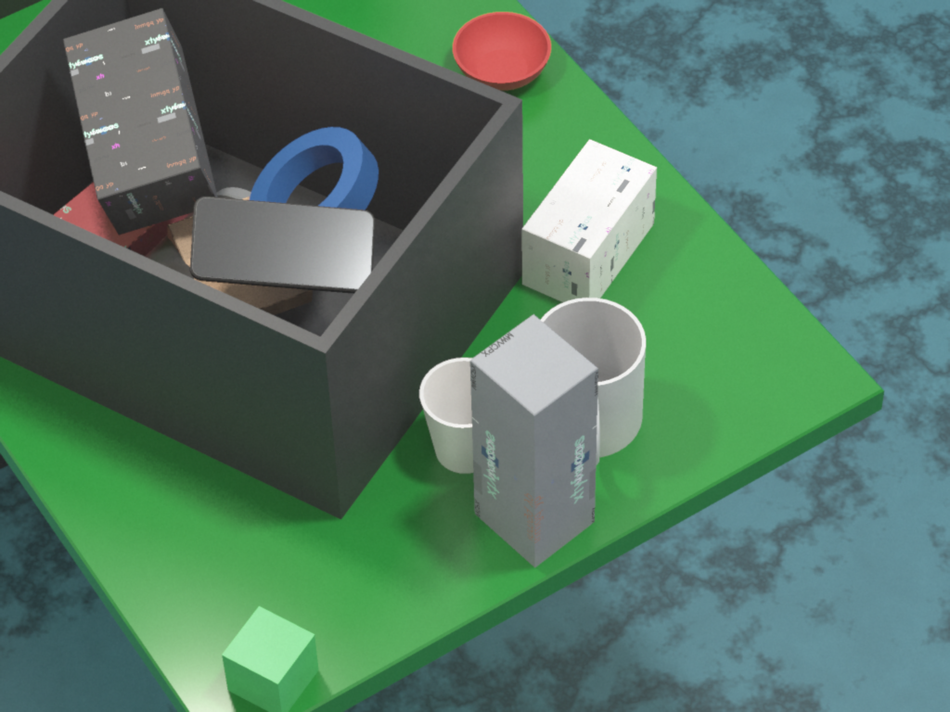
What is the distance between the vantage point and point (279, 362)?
2.23 metres

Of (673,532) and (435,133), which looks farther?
(673,532)

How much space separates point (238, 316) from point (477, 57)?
0.55 metres

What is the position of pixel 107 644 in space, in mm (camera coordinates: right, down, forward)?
(-387, 304, 3048)

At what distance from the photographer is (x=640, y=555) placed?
310.5cm

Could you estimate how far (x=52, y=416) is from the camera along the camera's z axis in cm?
243.1

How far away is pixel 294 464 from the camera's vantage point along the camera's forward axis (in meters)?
2.34

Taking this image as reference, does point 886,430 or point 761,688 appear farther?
point 886,430

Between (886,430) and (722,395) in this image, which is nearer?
(722,395)

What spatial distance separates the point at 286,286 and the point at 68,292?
0.584 ft

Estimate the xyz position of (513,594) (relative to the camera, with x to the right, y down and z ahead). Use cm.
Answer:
(3.1, 19.1, 231.3)

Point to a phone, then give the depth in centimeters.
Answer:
(281,245), 231.5 centimeters

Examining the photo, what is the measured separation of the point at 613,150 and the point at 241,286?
1.157 ft

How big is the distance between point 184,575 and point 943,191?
139.2cm

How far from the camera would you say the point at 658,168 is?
8.500ft

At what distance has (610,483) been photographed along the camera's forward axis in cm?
237.8

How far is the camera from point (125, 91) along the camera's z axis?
2.37 metres

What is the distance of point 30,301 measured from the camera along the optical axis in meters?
2.37
